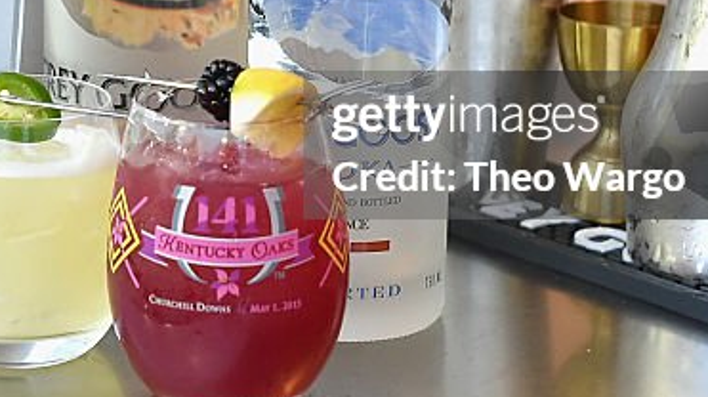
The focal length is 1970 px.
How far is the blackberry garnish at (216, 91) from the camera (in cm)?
76.2
